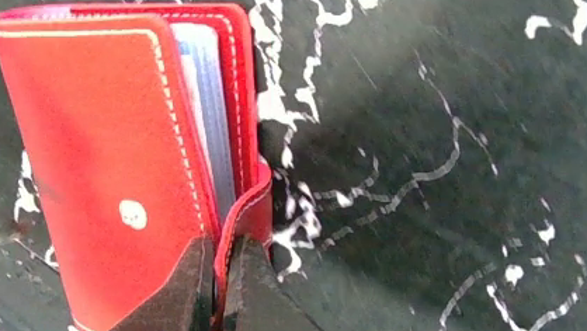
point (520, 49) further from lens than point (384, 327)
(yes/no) No
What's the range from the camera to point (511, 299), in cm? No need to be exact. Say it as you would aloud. Fifteen centimetres
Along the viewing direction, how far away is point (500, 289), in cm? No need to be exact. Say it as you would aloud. Fifteen centimetres
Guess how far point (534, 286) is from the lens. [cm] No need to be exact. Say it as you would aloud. Fifteen centimetres
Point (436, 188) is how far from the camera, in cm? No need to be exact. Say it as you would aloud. Fifteen centimetres
